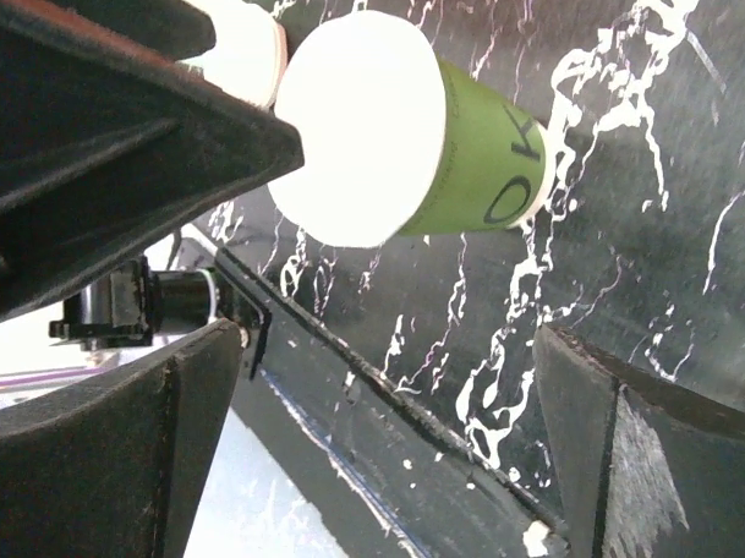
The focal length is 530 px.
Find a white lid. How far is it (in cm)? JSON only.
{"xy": [361, 96], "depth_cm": 19.4}
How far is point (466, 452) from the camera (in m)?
0.307
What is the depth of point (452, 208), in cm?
21.3
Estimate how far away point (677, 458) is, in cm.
7.3
